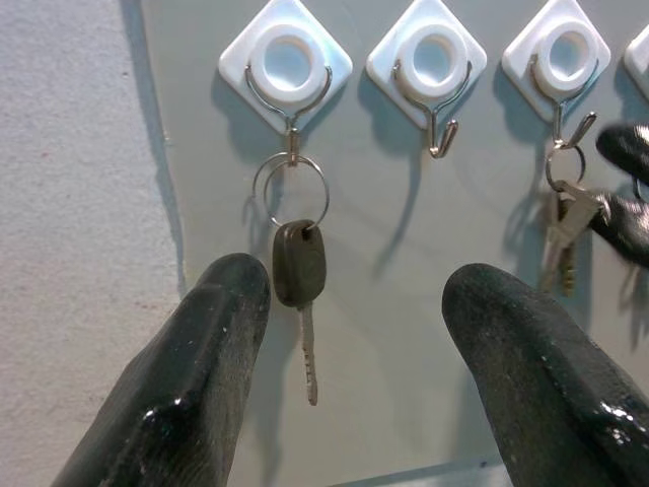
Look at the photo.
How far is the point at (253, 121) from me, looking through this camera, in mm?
Around 167 mm.
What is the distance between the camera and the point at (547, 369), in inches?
It's roughly 2.5 in from the lens.
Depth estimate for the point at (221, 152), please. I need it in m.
Somewhere near 0.168 m.
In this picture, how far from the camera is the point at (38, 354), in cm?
It's 18.3 cm away.
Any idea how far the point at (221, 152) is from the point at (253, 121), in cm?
Estimated: 1.8 cm.
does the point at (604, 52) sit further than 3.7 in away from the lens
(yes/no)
yes
